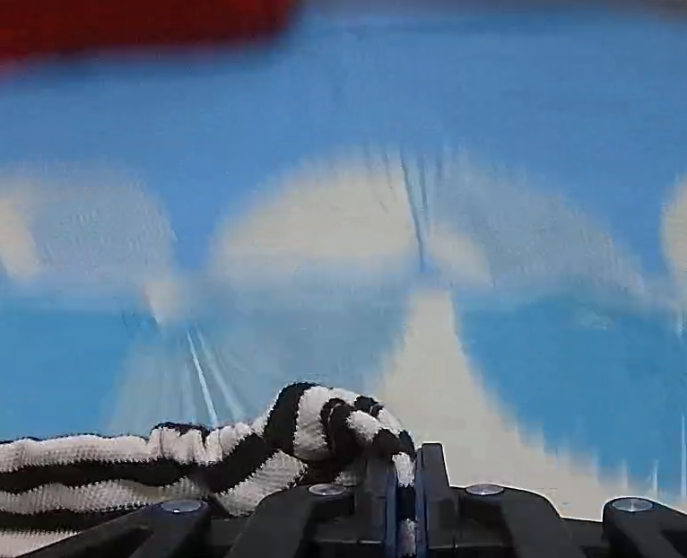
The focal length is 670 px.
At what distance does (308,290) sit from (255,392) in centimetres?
8.8

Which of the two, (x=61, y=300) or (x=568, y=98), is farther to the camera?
(x=568, y=98)

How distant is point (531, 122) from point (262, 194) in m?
0.26

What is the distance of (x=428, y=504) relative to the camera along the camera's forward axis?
0.333ft

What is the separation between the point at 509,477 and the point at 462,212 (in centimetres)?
22.9

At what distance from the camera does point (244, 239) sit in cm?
45.2

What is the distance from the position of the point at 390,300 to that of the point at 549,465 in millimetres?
144

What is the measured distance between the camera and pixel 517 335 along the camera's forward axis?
35.3 cm

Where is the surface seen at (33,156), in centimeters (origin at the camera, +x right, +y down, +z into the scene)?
(-30.6, -12.1, 60.4)

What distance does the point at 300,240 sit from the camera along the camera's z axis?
17.49 inches

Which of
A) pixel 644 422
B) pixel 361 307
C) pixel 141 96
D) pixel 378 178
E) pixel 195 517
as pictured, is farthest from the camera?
pixel 141 96

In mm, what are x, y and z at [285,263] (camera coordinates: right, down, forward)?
(-37, -10, 426)

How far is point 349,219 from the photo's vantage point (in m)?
0.47

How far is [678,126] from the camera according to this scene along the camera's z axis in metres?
0.58

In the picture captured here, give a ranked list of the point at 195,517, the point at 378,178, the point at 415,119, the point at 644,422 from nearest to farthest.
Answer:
the point at 195,517 → the point at 644,422 → the point at 378,178 → the point at 415,119

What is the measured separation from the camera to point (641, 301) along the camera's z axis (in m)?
0.37

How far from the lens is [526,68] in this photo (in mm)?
717

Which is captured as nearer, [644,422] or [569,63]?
[644,422]

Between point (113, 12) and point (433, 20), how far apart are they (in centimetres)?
44.1

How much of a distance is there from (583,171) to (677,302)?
0.17 meters

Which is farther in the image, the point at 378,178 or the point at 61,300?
the point at 378,178

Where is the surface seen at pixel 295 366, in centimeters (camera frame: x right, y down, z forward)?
(-2.5, 4.5, 34.5)

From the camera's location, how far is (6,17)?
732 mm
